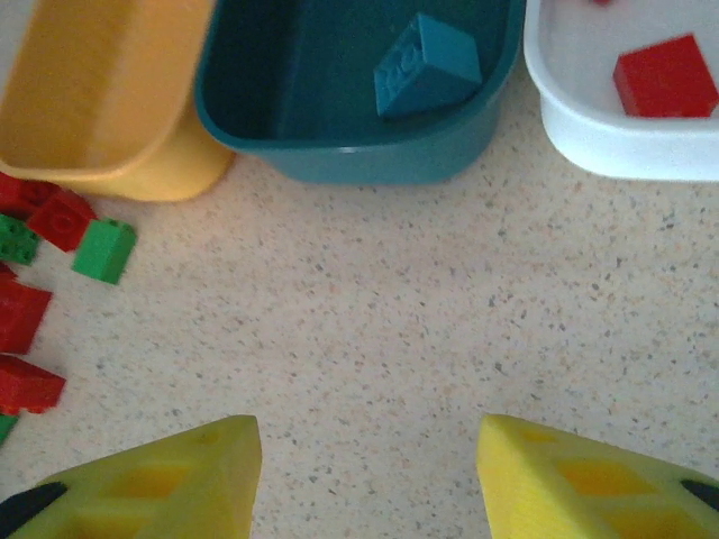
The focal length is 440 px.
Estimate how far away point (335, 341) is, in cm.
24.1
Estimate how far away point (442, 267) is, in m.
0.23
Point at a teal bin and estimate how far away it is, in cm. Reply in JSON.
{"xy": [285, 83], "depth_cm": 29.1}
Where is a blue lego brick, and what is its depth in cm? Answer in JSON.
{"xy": [428, 72], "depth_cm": 22.7}
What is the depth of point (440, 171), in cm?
22.3
